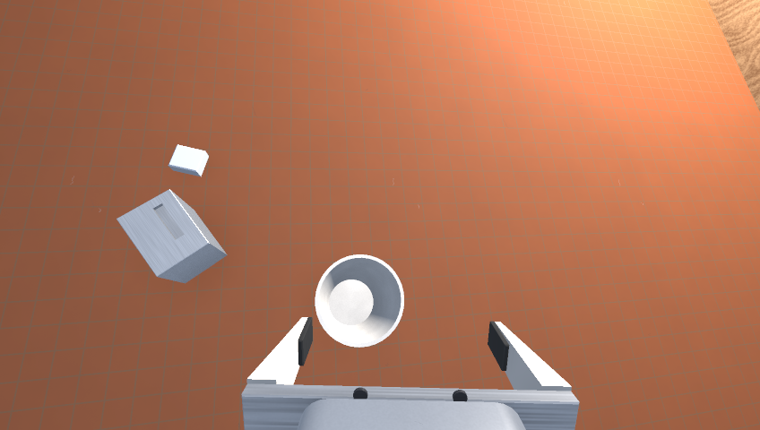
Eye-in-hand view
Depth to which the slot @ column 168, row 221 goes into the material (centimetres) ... 0.4 centimetres
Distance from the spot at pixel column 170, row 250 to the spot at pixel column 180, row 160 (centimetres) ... 11.9 centimetres
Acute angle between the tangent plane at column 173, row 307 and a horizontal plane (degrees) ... 0 deg
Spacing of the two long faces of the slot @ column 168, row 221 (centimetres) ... 0.8 centimetres
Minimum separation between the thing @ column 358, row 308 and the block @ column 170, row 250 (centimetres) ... 10.4 centimetres
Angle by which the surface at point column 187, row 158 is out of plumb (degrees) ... 90 deg
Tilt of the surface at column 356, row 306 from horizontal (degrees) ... 0 deg
